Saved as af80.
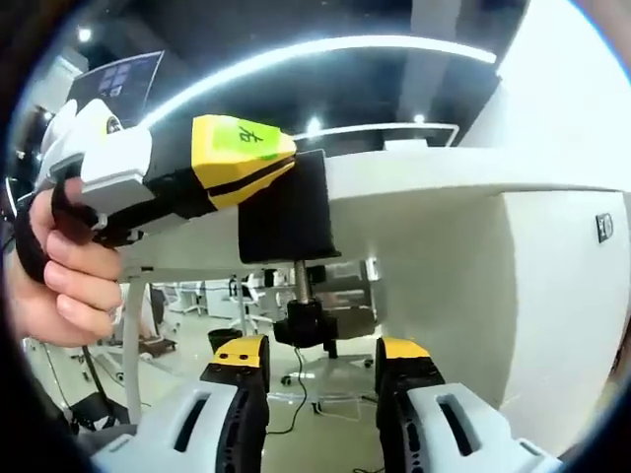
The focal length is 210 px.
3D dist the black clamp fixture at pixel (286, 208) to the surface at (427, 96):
3.32 m
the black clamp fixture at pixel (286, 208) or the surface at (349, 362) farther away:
the surface at (349, 362)
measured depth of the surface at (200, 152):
0.06 m
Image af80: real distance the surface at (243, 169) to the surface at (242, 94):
2.85 m
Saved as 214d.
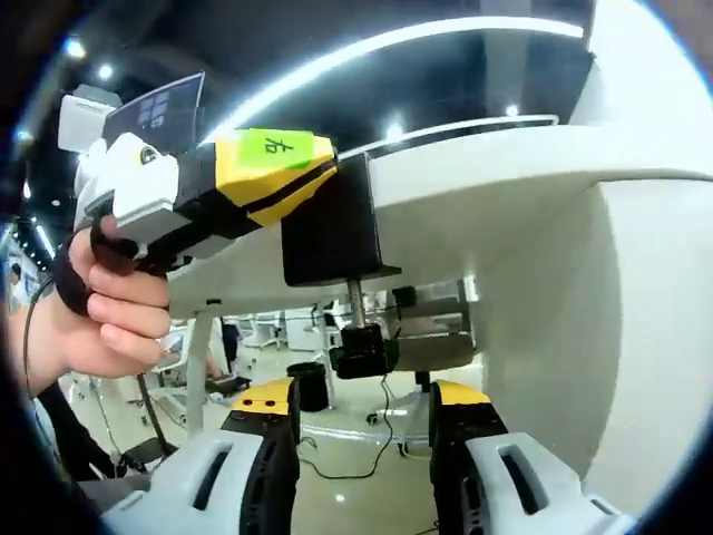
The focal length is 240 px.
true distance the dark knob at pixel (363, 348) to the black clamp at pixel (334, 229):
0.06 m
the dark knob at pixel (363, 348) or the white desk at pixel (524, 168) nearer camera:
the white desk
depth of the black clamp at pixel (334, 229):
0.10 m
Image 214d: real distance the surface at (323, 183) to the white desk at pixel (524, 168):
0.09 m
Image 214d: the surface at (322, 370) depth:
1.33 m
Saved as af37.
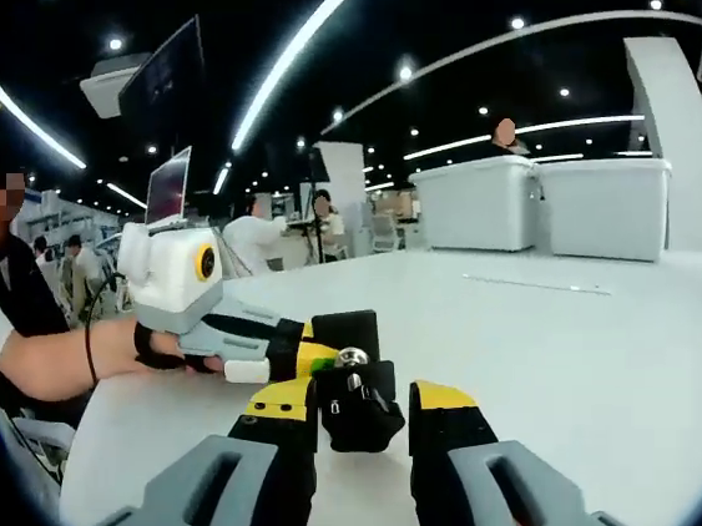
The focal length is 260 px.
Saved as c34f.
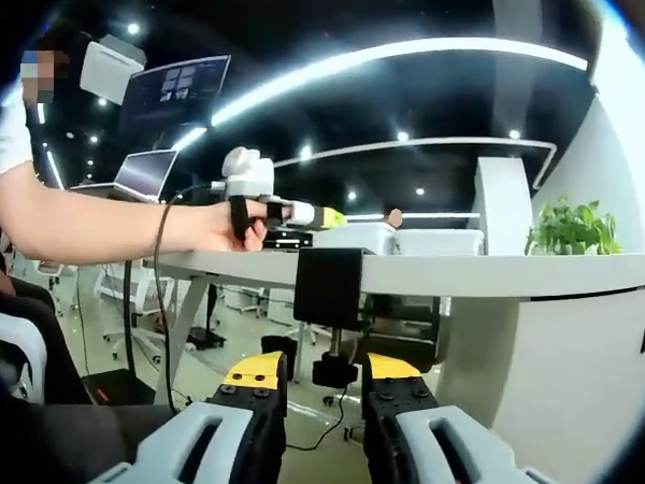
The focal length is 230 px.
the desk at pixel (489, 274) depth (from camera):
0.11 m
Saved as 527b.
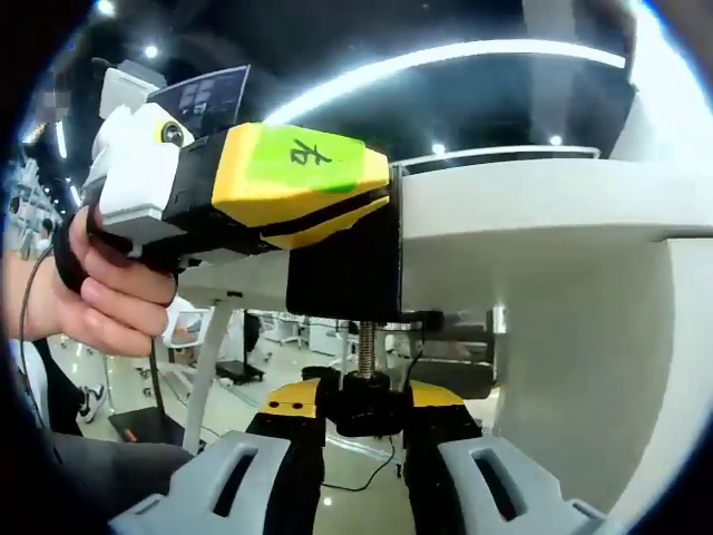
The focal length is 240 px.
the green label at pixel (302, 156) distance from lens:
0.06 m
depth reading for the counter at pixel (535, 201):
0.06 m
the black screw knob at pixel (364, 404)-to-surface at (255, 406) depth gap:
1.16 m
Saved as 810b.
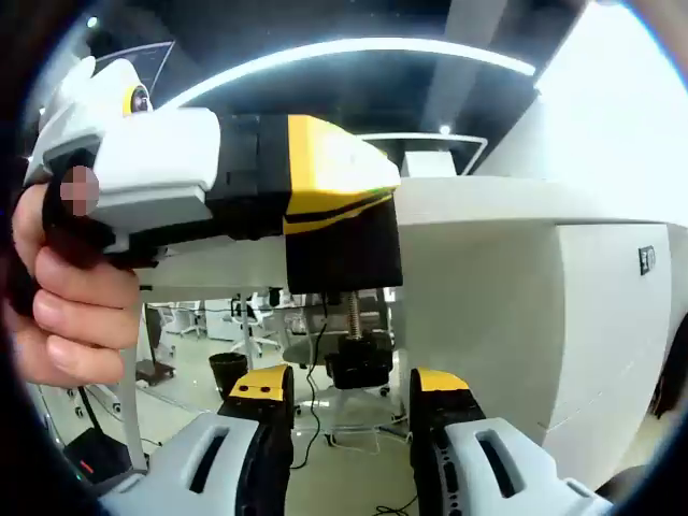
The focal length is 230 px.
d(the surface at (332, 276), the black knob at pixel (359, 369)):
0.04 m
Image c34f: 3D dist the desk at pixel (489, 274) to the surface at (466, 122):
3.32 m
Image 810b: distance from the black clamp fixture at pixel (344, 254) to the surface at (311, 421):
1.17 m
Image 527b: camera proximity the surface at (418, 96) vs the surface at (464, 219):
the surface at (464, 219)
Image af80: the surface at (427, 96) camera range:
2.25 m
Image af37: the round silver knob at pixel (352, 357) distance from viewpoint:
0.16 m
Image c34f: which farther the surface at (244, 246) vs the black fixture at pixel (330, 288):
the surface at (244, 246)
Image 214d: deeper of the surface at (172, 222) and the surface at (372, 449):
the surface at (372, 449)
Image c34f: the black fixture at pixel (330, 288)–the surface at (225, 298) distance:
4.21 m
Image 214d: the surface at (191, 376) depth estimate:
0.50 m
